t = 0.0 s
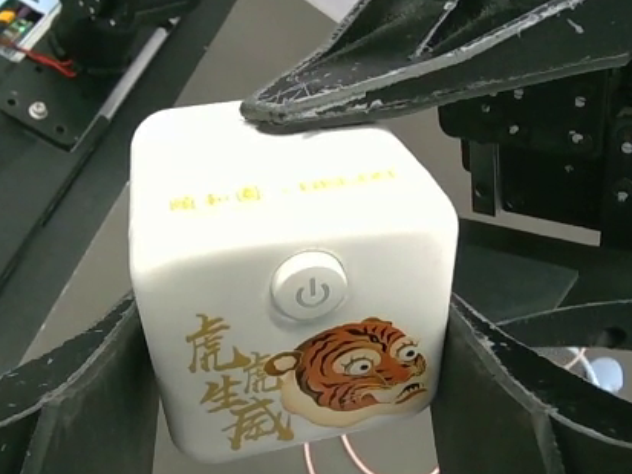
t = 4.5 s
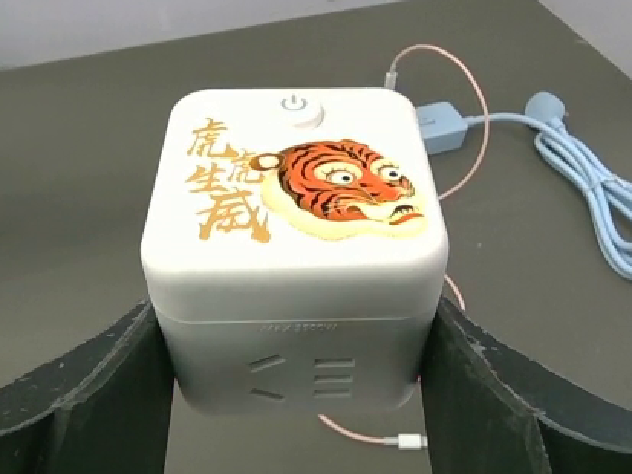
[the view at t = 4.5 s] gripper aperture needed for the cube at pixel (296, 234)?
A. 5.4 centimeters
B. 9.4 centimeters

A

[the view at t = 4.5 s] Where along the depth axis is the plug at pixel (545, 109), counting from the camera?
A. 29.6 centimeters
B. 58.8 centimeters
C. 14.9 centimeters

B

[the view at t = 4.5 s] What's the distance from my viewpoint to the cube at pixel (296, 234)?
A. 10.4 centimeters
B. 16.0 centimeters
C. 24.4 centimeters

A

